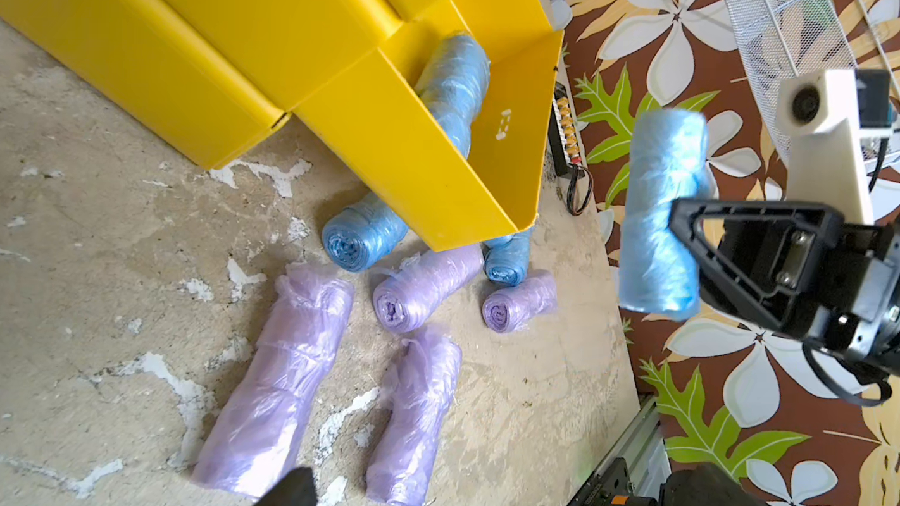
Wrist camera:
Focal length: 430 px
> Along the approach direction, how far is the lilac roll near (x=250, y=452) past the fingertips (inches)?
2.6 in.
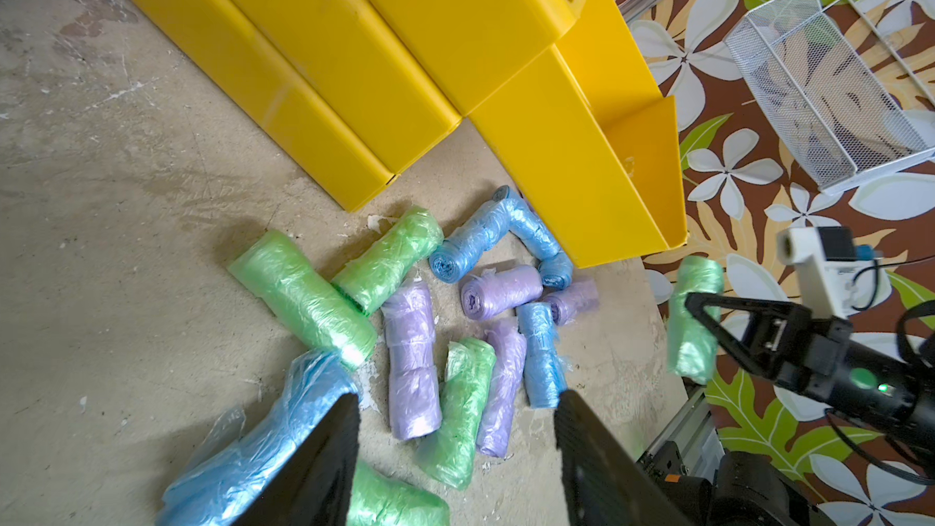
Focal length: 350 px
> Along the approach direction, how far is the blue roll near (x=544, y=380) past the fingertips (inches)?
7.2 in.
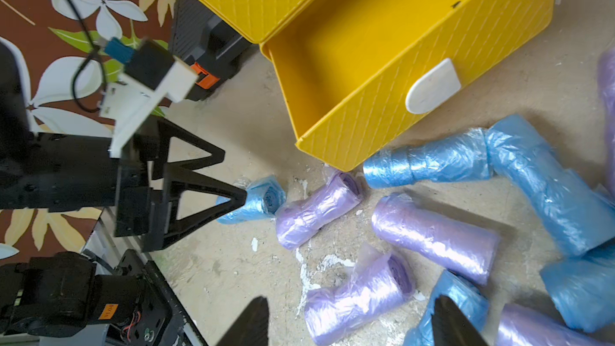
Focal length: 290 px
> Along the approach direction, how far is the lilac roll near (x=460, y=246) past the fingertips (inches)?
4.2 in.
